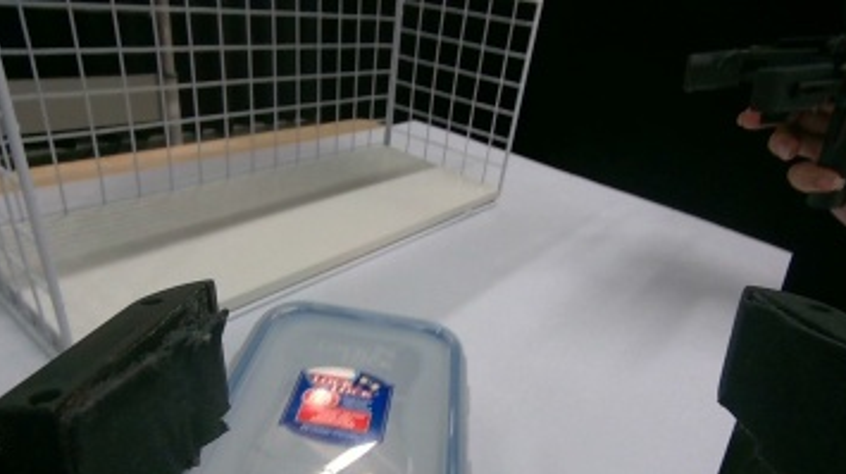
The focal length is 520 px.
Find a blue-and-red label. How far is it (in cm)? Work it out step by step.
Position in the image: (341, 398)
Edge pixels: (292, 393), (387, 416)
Apparent size = √((387 − 292)² + (416 − 393)²) = 98 px
Real size ≈ 3.6 cm
Depth = focal length × real size ÷ apparent size = 520 × 3.6 ÷ 98 = 19.1 cm
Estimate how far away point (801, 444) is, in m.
0.073
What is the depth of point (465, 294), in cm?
37.1
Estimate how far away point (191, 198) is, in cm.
40.3
